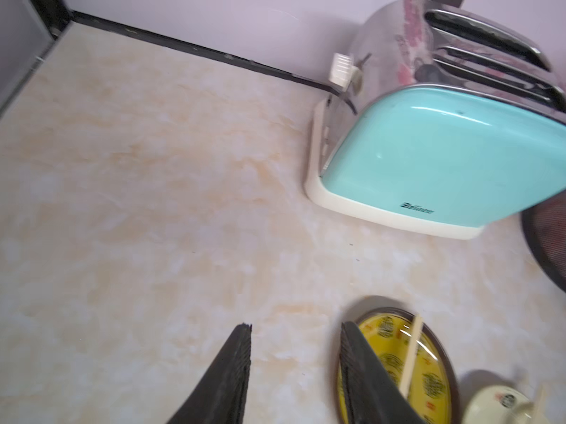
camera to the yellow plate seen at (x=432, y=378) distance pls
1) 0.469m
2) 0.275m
2)
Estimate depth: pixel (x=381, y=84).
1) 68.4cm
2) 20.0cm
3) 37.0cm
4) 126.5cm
2)
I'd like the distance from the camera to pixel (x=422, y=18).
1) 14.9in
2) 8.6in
2)
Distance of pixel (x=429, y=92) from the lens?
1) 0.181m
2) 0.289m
1)
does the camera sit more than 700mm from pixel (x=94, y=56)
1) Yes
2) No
2)
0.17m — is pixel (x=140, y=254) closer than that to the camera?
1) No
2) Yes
1)
